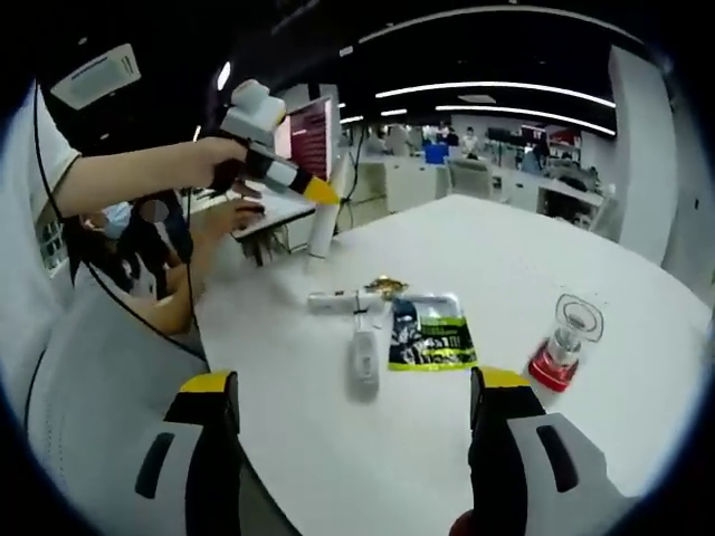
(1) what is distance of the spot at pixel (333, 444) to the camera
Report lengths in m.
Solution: Maybe 0.195 metres.
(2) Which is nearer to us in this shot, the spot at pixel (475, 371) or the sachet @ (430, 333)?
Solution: The spot at pixel (475, 371) is nearer.
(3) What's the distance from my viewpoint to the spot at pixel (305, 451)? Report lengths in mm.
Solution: I'd say 188 millimetres.
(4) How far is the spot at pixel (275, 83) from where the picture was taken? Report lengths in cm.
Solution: The spot at pixel (275, 83) sits about 44.4 centimetres away.
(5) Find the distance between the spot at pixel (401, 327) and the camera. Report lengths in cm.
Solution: Roughly 33.8 centimetres.
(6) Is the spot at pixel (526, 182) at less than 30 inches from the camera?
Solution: No
